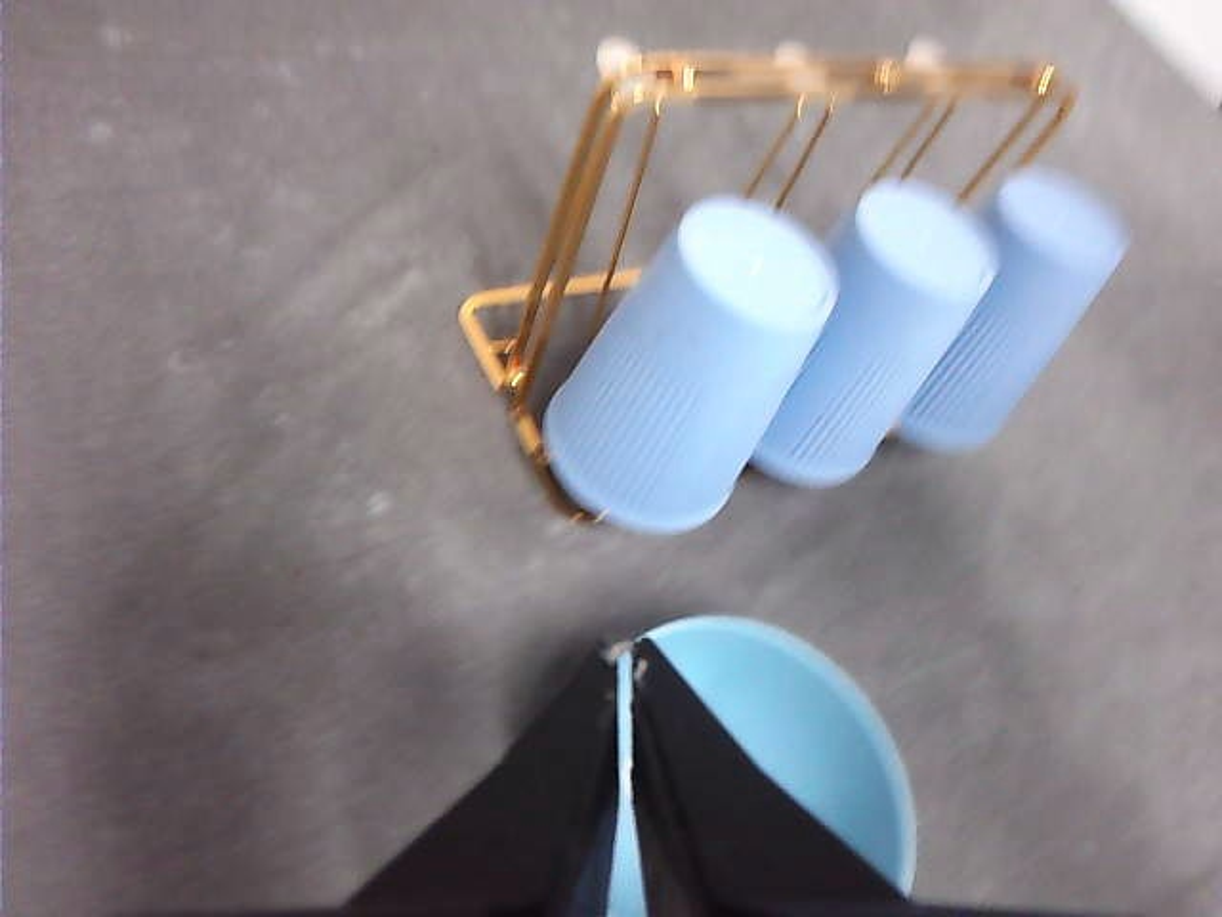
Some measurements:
### What depth would a depth sensor at the camera report for the cup at (663, 409), in mm?
301 mm or so.

### How much is the width of the cup at (663, 409), in mm?
About 68 mm.

### Longest side of the cup at (663, 409) — how long, in mm?
Probably 128 mm.

